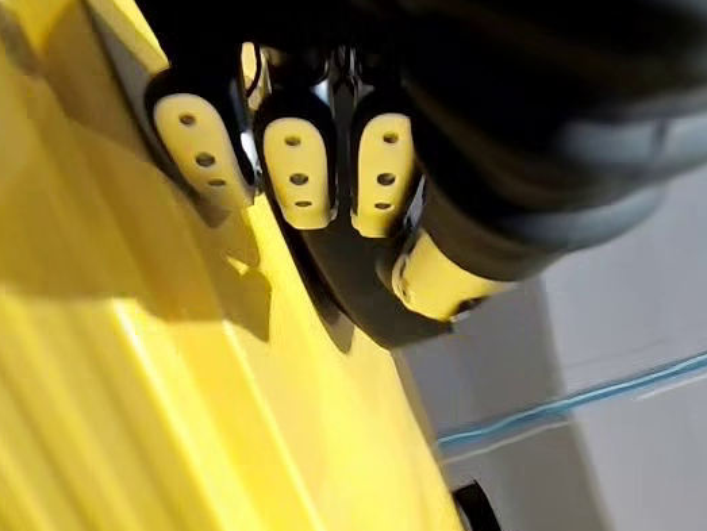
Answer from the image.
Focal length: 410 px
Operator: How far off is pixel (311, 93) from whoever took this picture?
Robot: Approx. 9.0 centimeters
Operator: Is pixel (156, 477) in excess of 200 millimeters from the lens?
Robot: No
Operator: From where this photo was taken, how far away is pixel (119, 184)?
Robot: Approx. 7.8 centimeters
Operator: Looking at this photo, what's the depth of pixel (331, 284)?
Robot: Approx. 17.0 centimeters
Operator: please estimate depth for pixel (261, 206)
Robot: Approx. 13.6 centimeters
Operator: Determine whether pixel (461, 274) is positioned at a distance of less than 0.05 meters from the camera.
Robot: No
